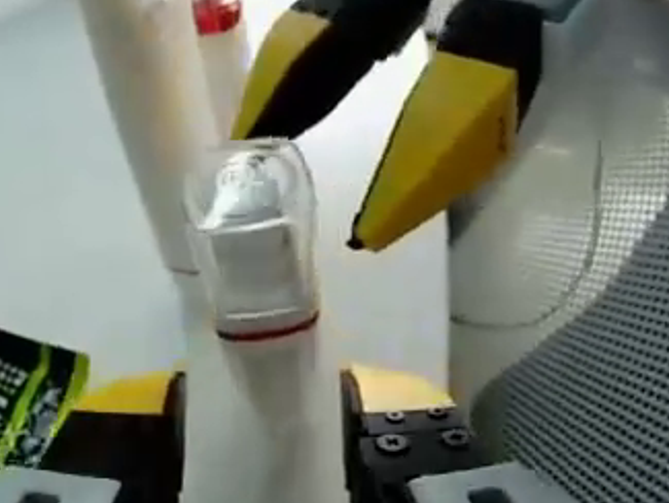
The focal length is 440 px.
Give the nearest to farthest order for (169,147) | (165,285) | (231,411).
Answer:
(169,147) → (231,411) → (165,285)

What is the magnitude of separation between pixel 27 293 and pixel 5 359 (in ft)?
0.145

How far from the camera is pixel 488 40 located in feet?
0.280

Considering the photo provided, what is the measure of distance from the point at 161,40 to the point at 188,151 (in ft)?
0.129

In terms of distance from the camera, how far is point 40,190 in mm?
254

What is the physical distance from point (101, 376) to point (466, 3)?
0.661 feet

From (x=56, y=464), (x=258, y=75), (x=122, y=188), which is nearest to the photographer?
(x=56, y=464)

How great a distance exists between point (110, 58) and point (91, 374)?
14.5 centimetres

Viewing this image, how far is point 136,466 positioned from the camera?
0.067 meters

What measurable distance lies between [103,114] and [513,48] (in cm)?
34.1

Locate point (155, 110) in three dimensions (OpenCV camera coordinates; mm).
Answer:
(-53, -42, 118)

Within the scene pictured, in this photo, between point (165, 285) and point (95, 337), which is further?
point (165, 285)

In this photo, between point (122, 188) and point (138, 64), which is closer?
point (138, 64)

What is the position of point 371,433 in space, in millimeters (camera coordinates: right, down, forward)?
(9, 38, 87)

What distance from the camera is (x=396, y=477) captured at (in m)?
0.071

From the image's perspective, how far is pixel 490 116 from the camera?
0.278 feet

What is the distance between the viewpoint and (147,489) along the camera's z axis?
0.063 m

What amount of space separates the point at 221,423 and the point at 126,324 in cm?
7.0

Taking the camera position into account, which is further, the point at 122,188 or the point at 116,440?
the point at 122,188

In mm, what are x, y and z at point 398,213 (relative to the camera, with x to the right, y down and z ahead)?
(13, -7, 88)

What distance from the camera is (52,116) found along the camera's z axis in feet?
1.047

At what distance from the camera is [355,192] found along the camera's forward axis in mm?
264

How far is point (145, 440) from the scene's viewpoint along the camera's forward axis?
0.075 metres
